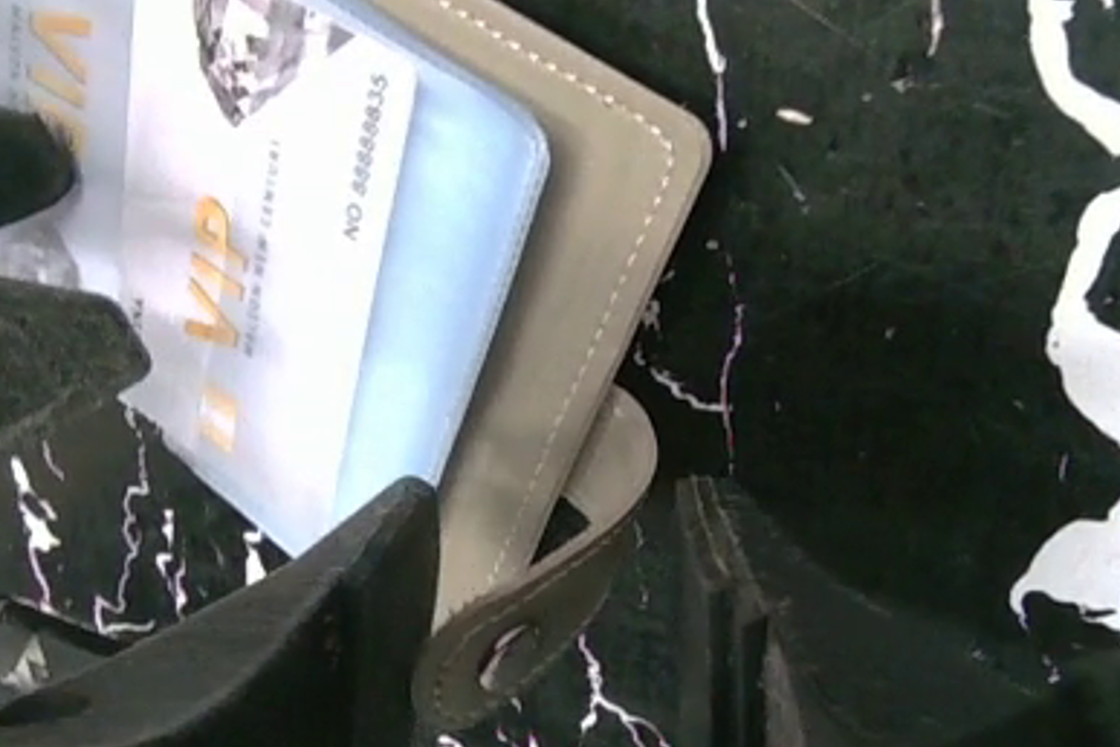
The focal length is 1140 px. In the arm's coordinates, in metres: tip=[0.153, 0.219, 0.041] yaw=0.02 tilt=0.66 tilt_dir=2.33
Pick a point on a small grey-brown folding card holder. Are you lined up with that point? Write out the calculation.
Small grey-brown folding card holder: pixel (366, 157)
Going straight down, the gripper lands at: (605, 450)
Error right in the image ≈ -0.036 m
Error up in the image ≈ 0.038 m
Image right, in the arm's axes = (cos(yaw), sin(yaw)) = (cos(0.02), sin(0.02)) = (1.000, 0.020)
Image up, in the arm's axes = (-sin(yaw), cos(yaw)) = (-0.020, 1.000)
Move = error right × image right + error up × image up = -0.036 × (1.000, 0.020) + 0.038 × (-0.020, 1.000) = (-0.037, 0.037) m
Target = tip + move = (0.153, 0.219) + (-0.037, 0.037) = (0.116, 0.256) m
Length of the move = √((-0.037)² + 0.037²) = 0.052 m
Lined up (within 0.02 m)? 0.052 ≥ 0.02, so no
